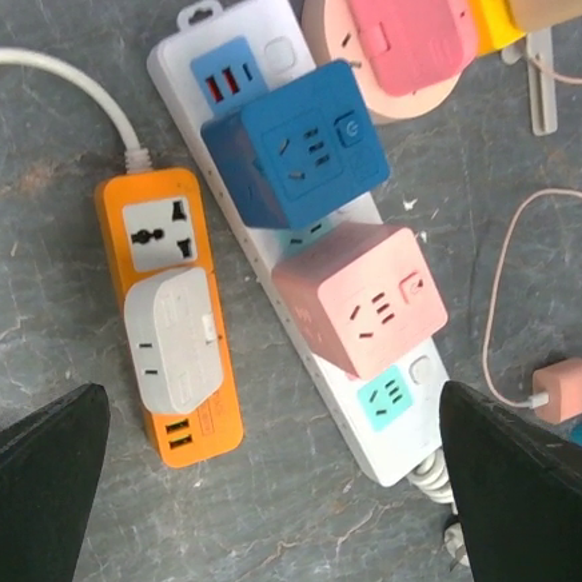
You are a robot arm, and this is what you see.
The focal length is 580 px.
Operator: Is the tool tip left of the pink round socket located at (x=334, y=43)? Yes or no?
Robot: Yes
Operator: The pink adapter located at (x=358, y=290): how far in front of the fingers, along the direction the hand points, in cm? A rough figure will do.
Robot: Only counting the approach direction, the pink adapter located at (x=358, y=290) is forward of the fingertip plane by 11 cm.
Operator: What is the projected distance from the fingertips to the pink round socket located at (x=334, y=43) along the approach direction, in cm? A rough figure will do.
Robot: The along-axis distance from the fingertips to the pink round socket located at (x=334, y=43) works out to 24 cm.
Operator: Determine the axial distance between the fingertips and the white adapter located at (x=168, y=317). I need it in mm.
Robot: To be level with the white adapter located at (x=168, y=317), the gripper must still advance 86 mm.
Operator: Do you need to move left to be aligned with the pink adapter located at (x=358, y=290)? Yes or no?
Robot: No
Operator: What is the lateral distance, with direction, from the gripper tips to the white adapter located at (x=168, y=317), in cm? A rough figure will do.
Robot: The left-right offset of the white adapter located at (x=168, y=317) with respect to the end effector is 5 cm left.
